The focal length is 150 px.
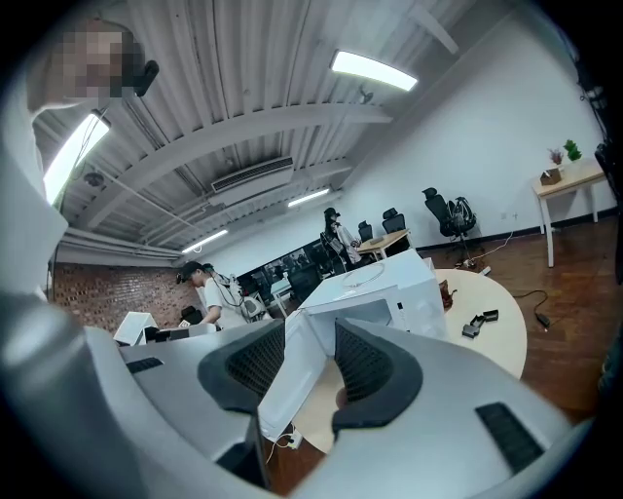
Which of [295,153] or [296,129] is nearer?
[296,129]

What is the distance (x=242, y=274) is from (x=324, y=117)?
430.9cm

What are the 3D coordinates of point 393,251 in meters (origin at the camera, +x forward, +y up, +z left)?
(2.789, -0.086, -1.766)

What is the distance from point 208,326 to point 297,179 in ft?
11.683

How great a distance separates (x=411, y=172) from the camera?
7.736 feet

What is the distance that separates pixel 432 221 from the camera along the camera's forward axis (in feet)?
7.862

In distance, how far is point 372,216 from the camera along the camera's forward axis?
391.6 cm

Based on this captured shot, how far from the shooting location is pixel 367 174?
3382mm

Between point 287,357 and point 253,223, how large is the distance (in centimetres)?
431.4

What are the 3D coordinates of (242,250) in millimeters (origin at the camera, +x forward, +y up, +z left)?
(4268, -98, 2005)

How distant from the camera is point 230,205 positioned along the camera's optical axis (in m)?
2.877

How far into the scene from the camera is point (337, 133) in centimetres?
244.6

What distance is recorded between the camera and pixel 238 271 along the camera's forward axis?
4.196m

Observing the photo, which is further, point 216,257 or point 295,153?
point 216,257

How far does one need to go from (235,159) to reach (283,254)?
298.2 centimetres

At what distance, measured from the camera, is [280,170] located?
97.95 inches

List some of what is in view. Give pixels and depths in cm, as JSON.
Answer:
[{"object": "microwave", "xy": [389, 287], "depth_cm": 36.2}]

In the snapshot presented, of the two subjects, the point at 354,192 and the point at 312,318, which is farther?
the point at 354,192
